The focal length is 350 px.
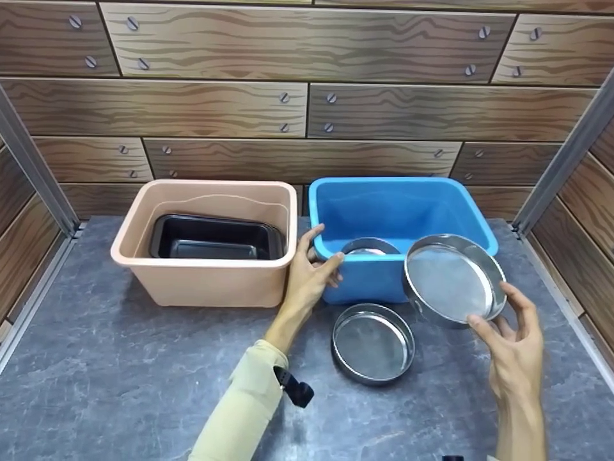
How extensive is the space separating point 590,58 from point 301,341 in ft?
2.523

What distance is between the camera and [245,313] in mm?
717

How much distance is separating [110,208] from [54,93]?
0.304 m

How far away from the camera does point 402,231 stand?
0.859 meters

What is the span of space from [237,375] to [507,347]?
35.4cm

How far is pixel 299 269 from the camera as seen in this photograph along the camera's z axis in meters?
0.565

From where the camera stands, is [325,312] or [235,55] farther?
[325,312]

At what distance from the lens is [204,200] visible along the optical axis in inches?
29.62

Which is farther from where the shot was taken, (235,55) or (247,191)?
(247,191)

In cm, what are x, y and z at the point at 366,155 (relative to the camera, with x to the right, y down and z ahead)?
(13.7, -17.1, 79.3)

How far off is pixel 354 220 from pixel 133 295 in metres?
0.516

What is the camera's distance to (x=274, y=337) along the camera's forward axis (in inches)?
20.11

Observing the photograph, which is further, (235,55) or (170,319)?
(170,319)

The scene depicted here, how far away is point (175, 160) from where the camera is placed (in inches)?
30.67

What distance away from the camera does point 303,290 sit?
543 mm

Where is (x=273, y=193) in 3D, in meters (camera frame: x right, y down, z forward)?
(-0.075, -0.083, 0.765)

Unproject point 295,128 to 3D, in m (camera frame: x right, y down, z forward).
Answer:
(-0.025, -0.217, 0.733)

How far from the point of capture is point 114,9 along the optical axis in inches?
22.08

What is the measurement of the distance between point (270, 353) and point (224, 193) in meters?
0.390

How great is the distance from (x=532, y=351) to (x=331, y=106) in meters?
0.530

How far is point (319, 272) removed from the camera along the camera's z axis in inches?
21.95
